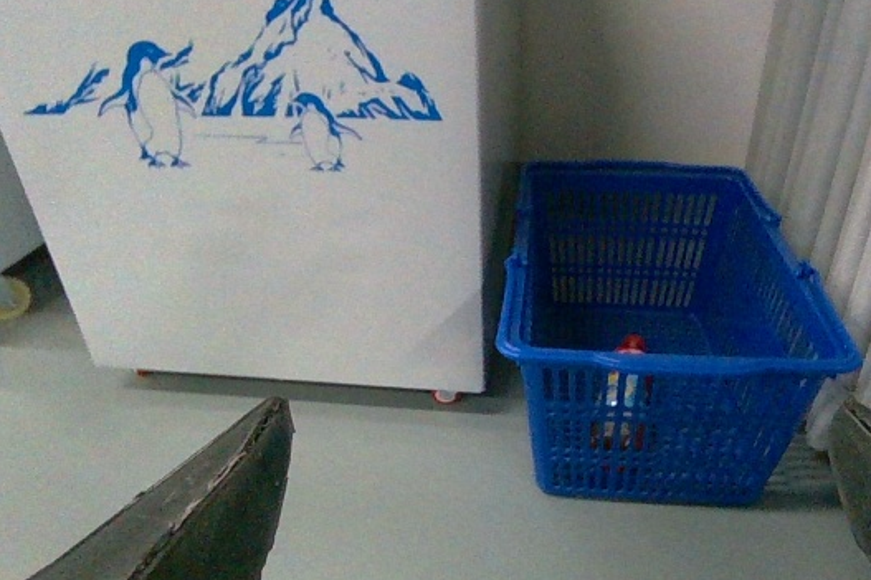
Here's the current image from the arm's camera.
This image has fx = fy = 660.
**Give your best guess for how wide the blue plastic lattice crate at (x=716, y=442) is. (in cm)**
32.9 cm

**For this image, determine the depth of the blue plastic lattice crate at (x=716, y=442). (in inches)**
27.6 in

